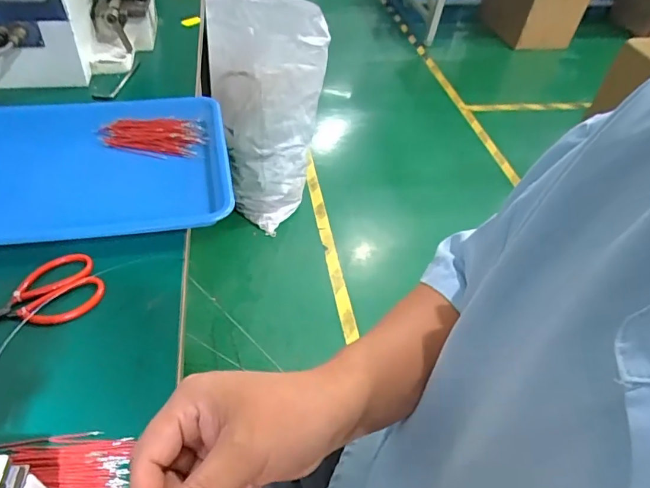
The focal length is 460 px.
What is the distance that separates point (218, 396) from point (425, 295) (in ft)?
0.70

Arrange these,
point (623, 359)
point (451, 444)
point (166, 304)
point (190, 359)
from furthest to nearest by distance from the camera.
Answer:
point (190, 359) → point (166, 304) → point (451, 444) → point (623, 359)

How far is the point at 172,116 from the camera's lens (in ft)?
2.01

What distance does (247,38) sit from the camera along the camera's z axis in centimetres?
117.2

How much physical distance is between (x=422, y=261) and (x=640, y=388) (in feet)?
5.21

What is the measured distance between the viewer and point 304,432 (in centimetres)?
25.0

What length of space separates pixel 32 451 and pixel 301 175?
1266 millimetres

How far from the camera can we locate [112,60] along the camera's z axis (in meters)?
0.69

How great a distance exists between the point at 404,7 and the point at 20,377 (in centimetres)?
277.5

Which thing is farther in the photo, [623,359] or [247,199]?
[247,199]

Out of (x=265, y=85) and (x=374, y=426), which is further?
(x=265, y=85)

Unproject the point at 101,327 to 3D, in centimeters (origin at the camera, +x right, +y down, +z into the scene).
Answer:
(-20.1, 7.5, 39.8)

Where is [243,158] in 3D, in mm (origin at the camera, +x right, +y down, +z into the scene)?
(-249, -259, 1378)

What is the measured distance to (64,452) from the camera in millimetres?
311

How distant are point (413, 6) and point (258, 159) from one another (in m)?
1.68

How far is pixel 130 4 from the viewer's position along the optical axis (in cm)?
68.8

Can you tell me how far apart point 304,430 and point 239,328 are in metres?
1.05

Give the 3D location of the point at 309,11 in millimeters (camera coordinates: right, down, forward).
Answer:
(-44, -617, 1233)

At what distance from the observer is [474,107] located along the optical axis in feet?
7.28

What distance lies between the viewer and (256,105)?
1.28 meters

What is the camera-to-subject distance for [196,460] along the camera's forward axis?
0.26 meters

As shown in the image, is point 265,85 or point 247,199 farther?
point 247,199

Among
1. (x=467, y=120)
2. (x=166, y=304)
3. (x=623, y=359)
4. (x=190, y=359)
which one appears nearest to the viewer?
(x=623, y=359)
